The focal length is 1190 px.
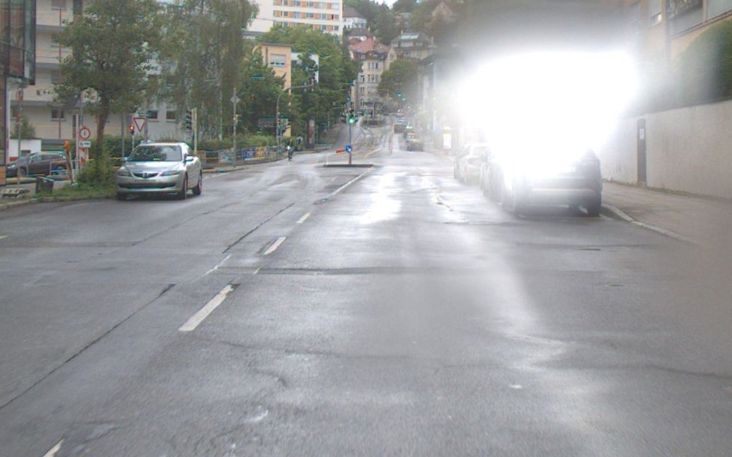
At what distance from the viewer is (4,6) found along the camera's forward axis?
35451 mm

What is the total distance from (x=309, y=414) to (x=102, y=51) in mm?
26708

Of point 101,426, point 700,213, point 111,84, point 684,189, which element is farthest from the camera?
point 111,84

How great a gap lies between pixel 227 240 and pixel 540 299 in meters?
7.79

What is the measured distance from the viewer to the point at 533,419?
7025 mm

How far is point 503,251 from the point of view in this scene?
653 inches

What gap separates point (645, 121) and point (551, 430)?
29.3m

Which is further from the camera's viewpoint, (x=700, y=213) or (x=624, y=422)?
(x=700, y=213)

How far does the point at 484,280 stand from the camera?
43.3ft

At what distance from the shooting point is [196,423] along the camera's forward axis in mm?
6968

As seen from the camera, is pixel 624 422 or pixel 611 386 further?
pixel 611 386

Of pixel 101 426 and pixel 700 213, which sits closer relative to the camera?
pixel 101 426

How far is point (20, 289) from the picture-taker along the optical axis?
12877mm

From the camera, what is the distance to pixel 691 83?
3045cm

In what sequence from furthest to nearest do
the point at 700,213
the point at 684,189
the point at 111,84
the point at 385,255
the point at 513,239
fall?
the point at 111,84, the point at 684,189, the point at 700,213, the point at 513,239, the point at 385,255

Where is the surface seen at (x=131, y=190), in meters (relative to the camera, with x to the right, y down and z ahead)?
(-5.95, -0.93, 30.34)

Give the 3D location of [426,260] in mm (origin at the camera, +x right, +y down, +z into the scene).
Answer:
(794, 387, 15425)

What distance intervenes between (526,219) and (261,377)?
16.4 m

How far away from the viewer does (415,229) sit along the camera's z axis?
65.9 ft

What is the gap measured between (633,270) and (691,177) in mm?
15651

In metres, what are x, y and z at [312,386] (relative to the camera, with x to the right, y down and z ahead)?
(-0.35, 0.98, 7.87)

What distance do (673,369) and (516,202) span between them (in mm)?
17247

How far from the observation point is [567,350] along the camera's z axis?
9.30m
